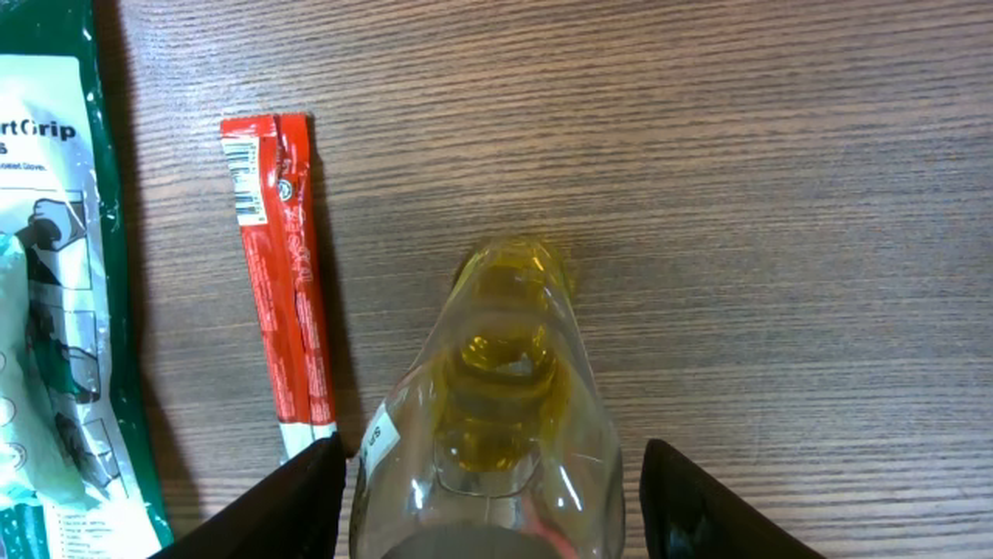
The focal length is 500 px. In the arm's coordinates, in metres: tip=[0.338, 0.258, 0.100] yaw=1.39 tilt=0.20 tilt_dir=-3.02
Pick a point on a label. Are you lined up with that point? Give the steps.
Label: at (50, 194)
Spot straight below the gripper: (490, 463)
Error right in the image ≈ -0.174 m
Error up in the image ≈ 0.043 m
Image right, in the arm's axes = (cos(yaw), sin(yaw)) = (cos(1.39), sin(1.39)) = (0.180, 0.984)
Image up, in the arm's axes = (-sin(yaw), cos(yaw)) = (-0.984, 0.180)
Move = error right × image right + error up × image up = -0.174 × (0.180, 0.984) + 0.043 × (-0.984, 0.180) = (-0.074, -0.163) m
Goal = tip + move = (0.338, 0.258) + (-0.074, -0.163) = (0.264, 0.095) m
Length of the move = √((-0.074)² + (-0.163)²) = 0.179 m
Lined up (within 0.02 m)? 0.179 ≥ 0.02, so no
